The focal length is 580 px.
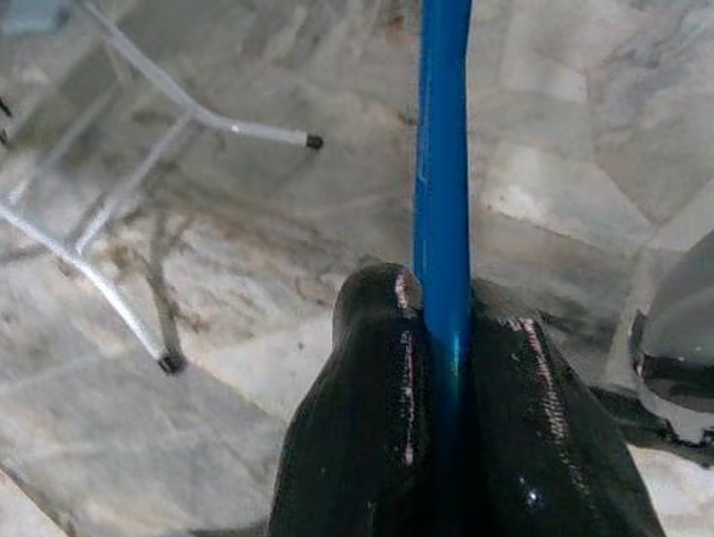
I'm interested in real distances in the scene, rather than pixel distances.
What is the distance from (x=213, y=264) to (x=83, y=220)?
1.065 feet

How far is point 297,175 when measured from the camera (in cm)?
108.0

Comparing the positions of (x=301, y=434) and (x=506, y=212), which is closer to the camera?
(x=301, y=434)

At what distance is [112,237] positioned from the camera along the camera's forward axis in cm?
112.0

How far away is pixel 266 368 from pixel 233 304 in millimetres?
133

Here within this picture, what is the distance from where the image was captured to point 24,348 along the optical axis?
3.437ft

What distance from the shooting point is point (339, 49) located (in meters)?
1.226

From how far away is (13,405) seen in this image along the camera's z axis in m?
0.998

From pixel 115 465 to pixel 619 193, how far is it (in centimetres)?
89.2

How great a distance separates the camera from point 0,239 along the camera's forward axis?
1.195 m

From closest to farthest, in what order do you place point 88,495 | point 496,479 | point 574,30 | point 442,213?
point 496,479 → point 442,213 → point 88,495 → point 574,30

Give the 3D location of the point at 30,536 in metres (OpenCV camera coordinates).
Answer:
(-0.478, 0.393, 0.888)

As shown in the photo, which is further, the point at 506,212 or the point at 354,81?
the point at 354,81

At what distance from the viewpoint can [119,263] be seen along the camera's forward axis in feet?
3.556

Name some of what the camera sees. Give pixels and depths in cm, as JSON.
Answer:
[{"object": "blue bar", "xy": [443, 137], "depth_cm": 9.1}]

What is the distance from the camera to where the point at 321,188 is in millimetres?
1052

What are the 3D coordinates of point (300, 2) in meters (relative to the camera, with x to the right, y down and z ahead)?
(-0.129, -0.617, 1.339)

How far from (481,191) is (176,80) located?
750 mm
